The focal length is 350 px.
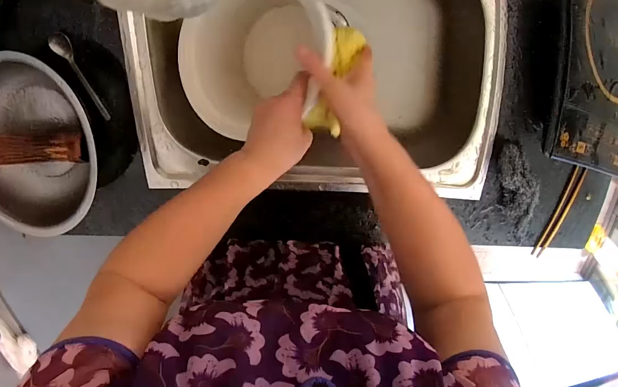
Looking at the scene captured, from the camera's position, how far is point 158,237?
328 millimetres

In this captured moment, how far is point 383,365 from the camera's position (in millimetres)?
223

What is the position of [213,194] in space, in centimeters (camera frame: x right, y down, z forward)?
(-10.2, 0.0, 36.0)

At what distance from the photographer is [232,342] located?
0.23 m

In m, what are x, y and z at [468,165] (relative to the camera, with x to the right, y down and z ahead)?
(0.246, -0.049, 0.484)

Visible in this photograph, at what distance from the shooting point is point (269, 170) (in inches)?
14.79

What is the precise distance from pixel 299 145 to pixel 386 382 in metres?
0.26

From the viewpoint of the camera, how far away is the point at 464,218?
1.743 feet

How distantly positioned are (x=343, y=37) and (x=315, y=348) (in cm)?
34.6

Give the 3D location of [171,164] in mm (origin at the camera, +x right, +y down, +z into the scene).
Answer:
(-194, -45, 465)

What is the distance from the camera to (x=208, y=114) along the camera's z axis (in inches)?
18.07

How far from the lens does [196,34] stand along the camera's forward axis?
0.44 meters

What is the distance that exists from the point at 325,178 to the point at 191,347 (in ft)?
1.03

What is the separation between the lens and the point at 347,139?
36.4 centimetres

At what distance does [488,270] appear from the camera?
1.49 meters
